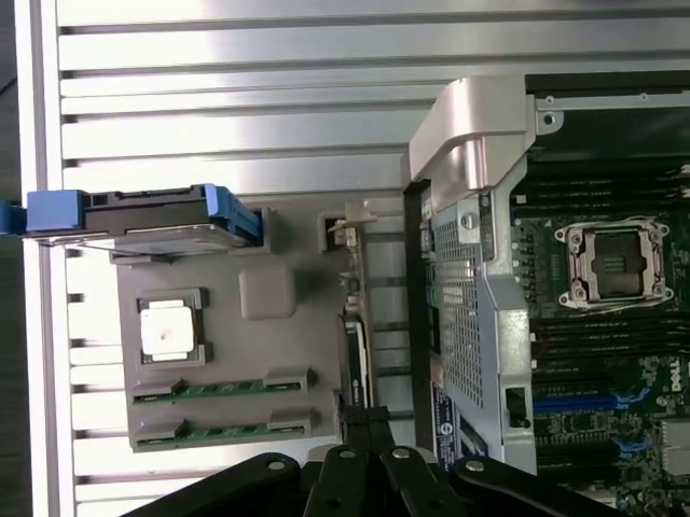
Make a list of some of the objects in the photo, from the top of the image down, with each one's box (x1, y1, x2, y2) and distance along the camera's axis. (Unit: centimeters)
1. green RAM stick: [134, 380, 301, 404], 35.2 cm
2. green RAM stick: [137, 424, 305, 450], 35.0 cm

